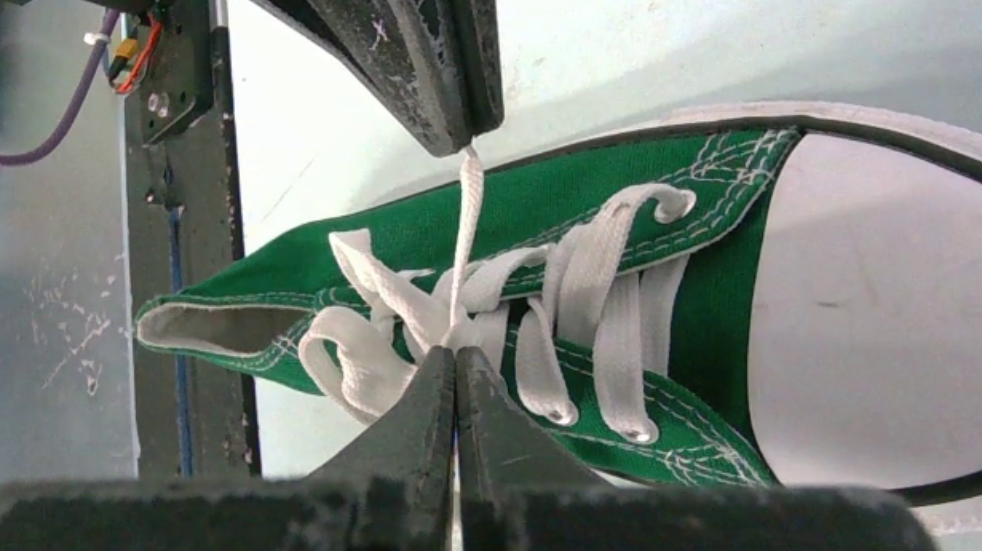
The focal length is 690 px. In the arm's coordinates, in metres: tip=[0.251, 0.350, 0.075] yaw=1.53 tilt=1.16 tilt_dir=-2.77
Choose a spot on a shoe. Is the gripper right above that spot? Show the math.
Shoe: at (787, 293)
Where the gripper would land: (615, 357)
Error right in the picture: about 0.062 m
Error up in the picture: about 0.013 m
Picture right, in the arm's axes = (cos(yaw), sin(yaw)) = (cos(1.53), sin(1.53)) = (0.041, 0.999)
Picture up, in the arm's axes = (-sin(yaw), cos(yaw)) = (-0.999, 0.041)
Move = error right * picture right + error up * picture up = 0.062 * (0.041, 0.999) + 0.013 * (-0.999, 0.041) = (-0.010, 0.062) m
Target = tip + move = (0.251, 0.350) + (-0.010, 0.062) = (0.241, 0.412) m
Distance to move = sqrt((-0.010)^2 + 0.062^2) = 0.063 m
Lined up (within 0.02 m)? 0.063 >= 0.02, so no
